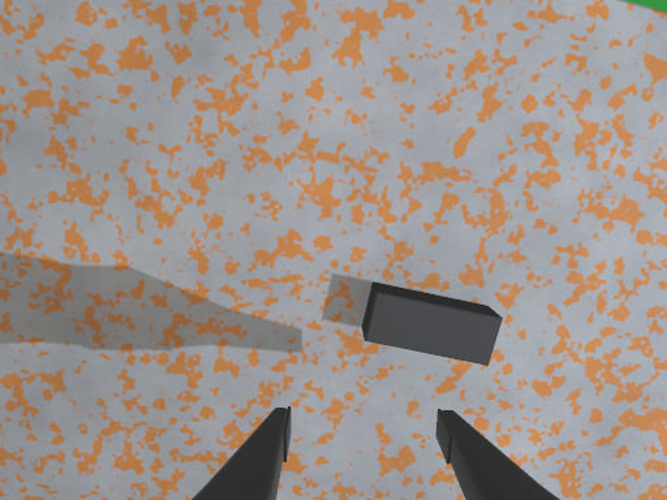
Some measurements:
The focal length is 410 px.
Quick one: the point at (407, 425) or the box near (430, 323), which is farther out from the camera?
The point at (407, 425)
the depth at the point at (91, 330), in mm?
Approx. 221 mm
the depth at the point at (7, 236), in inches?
Approx. 8.3 in
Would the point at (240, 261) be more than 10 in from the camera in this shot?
Nope
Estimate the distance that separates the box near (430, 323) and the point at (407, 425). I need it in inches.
Approx. 2.8 in
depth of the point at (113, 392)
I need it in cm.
Approx. 22.7 cm
